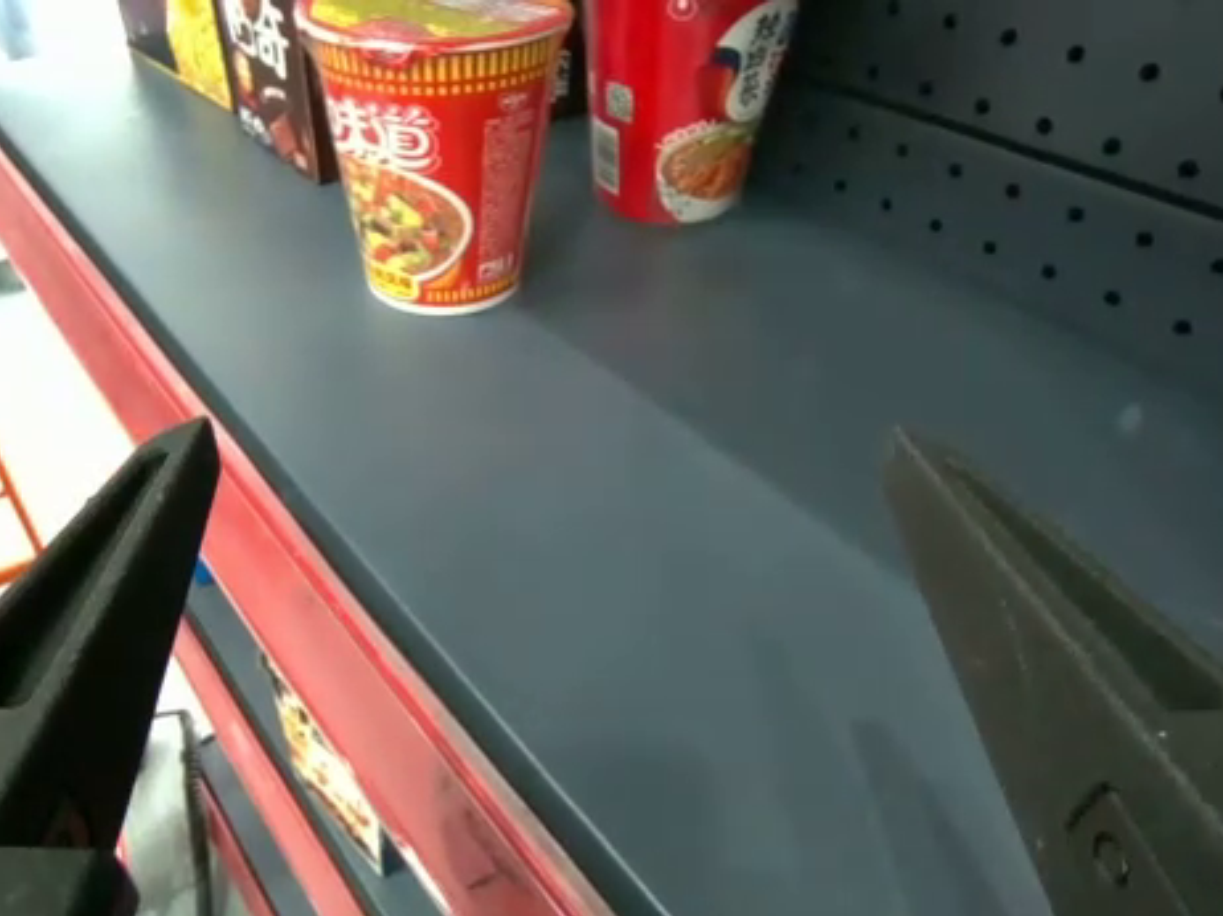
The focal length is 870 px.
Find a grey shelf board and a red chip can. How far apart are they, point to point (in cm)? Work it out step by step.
Grey shelf board: pixel (570, 467), depth: about 30.4 cm
Red chip can: pixel (689, 54), depth: about 36.6 cm
Gap in the image plane: about 18.6 cm
Depth gap = 36.6 - 30.4 = 6.2 cm
Straight-line distance = sqrt(gap in the image plane^2 + depth gap^2) = sqrt(18.6^2 + 6.2^2) = 19.6 cm
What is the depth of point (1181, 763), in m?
0.07
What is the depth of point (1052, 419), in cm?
31.8
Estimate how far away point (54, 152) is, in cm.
48.4
